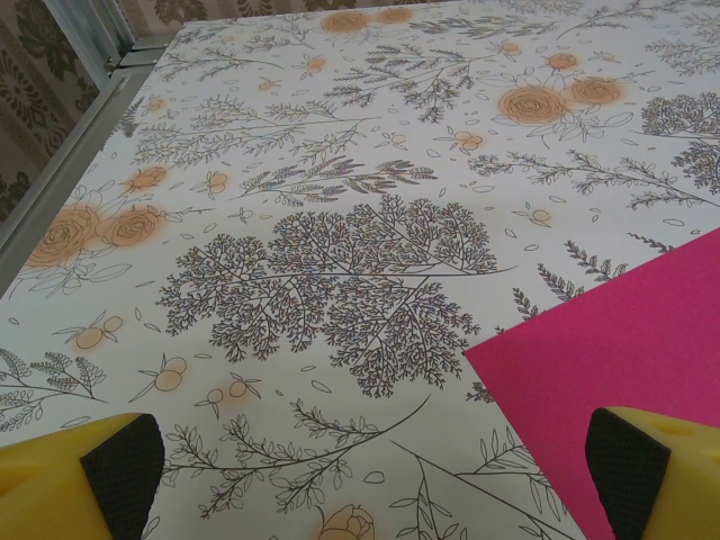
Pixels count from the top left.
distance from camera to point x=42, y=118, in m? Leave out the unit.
0.358
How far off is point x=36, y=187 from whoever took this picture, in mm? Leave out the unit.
291
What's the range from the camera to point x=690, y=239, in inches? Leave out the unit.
7.7
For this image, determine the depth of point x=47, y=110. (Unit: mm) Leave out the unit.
364
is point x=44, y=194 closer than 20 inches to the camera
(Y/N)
Y
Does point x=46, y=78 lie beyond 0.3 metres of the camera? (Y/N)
Y
